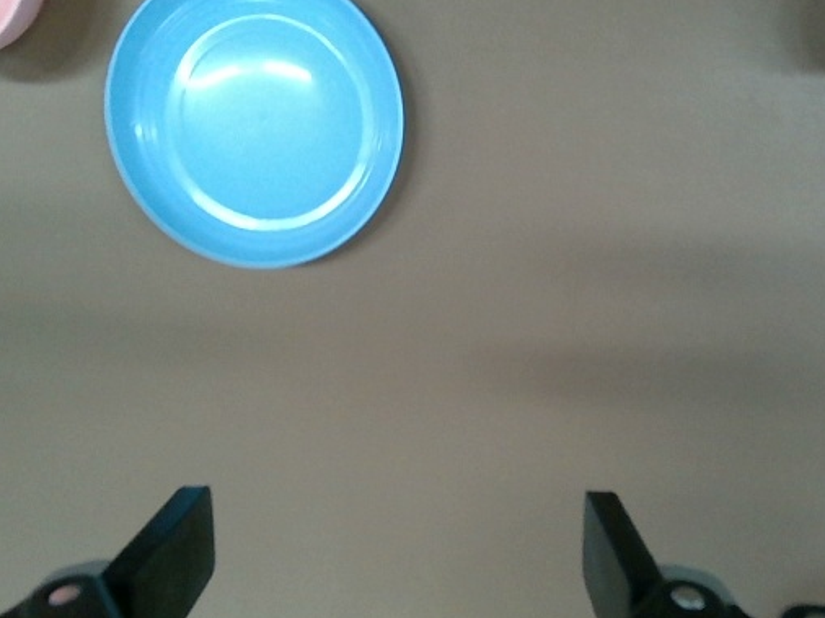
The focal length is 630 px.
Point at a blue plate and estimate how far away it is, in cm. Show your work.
Pixel: (255, 95)
Endpoints: (106, 113), (401, 113)
Size in pixels = 401 - 106 = 295 px
Actual size ≈ 19.7 cm
Depth = focal length × actual size / size in pixels = 630 × 19.7 / 295 = 42.1 cm
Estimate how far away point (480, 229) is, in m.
0.451
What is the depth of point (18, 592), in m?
0.533
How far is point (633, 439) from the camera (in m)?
0.486
